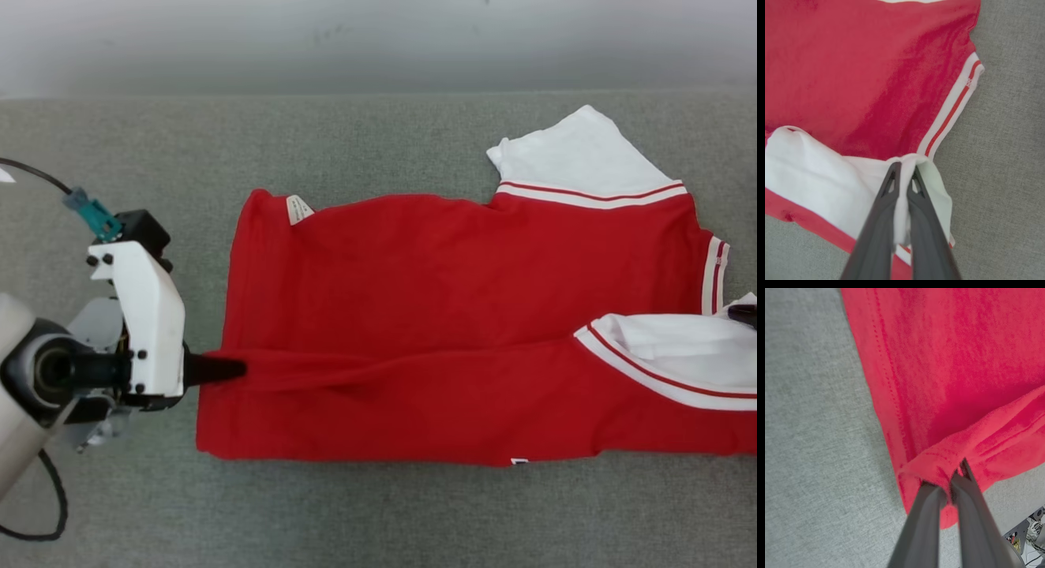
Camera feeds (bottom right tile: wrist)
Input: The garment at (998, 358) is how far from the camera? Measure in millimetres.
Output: Around 135 mm.
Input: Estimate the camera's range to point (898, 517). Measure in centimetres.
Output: I'd estimate 14 cm.
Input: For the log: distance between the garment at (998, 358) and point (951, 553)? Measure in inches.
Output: Close to 7 in.
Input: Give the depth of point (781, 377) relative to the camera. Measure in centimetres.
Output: 10 cm or so.
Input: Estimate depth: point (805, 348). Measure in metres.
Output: Around 0.10 m.
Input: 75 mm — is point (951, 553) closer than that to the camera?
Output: no
